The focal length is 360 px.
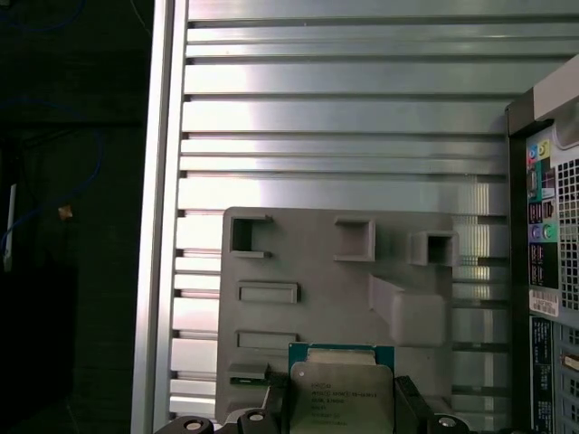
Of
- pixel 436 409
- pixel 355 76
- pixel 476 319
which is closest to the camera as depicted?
pixel 436 409

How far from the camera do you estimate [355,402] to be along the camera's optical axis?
13.1 cm

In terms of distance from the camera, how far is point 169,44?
0.372 meters

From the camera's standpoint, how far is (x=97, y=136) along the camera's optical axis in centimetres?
121.8

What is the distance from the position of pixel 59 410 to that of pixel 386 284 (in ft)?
4.441

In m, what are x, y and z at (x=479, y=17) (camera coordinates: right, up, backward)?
(0.185, 0.198, -0.344)

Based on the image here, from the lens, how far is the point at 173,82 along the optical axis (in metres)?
0.364

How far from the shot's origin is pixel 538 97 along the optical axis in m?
0.280

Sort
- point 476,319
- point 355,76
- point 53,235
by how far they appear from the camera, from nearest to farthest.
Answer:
point 476,319 < point 355,76 < point 53,235

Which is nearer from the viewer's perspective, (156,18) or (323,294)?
(323,294)

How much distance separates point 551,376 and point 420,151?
0.227 meters

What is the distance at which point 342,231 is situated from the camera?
1.104ft

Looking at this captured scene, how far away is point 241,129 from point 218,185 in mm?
60

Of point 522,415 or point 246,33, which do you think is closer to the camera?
point 522,415

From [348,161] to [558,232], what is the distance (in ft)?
0.595

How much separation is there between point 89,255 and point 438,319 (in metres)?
1.251

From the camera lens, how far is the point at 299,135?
35.3 cm

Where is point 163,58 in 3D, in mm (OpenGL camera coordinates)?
(-130, 168, -366)

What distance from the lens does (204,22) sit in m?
0.368

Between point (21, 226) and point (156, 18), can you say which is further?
point (21, 226)

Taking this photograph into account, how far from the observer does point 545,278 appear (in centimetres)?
29.1

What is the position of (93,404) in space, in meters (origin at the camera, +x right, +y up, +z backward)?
(-0.642, -0.601, -1.158)

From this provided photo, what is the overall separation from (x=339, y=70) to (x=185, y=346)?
1.020 feet
